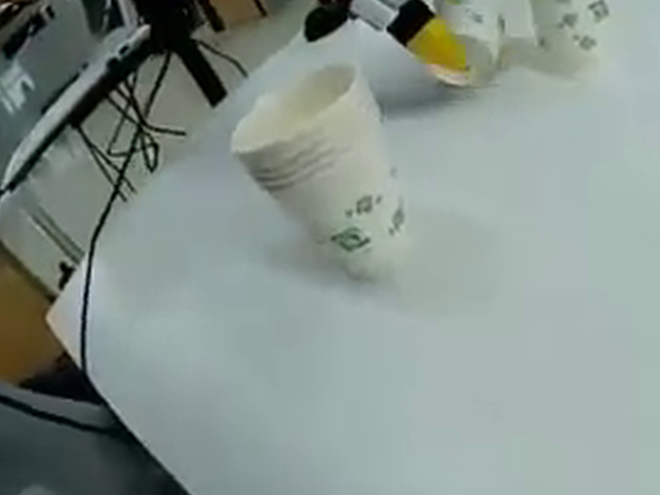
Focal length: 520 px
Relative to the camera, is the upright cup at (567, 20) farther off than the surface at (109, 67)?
no
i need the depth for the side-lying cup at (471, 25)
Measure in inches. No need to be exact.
14 in
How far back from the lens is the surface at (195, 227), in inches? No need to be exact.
18 in
